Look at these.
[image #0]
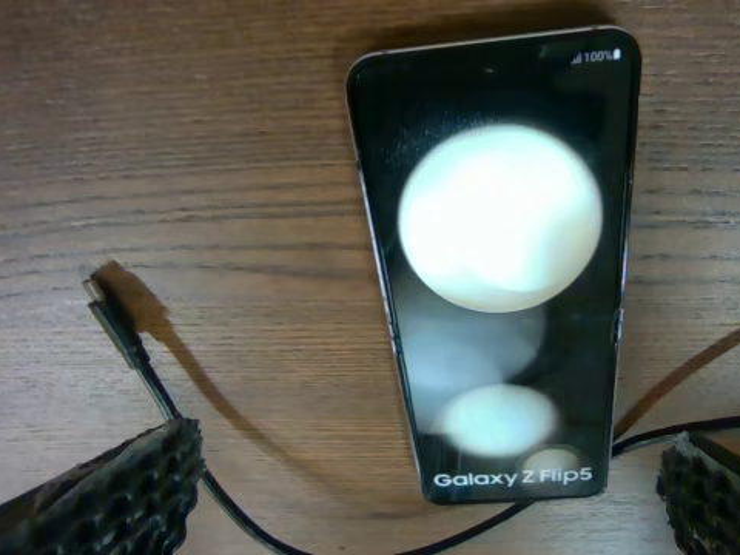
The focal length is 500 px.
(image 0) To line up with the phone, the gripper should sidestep right.
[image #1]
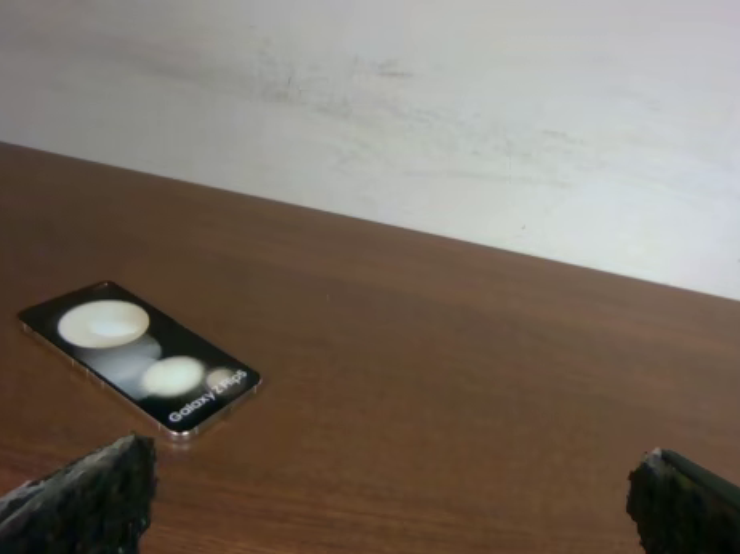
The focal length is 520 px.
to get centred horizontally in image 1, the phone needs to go right.
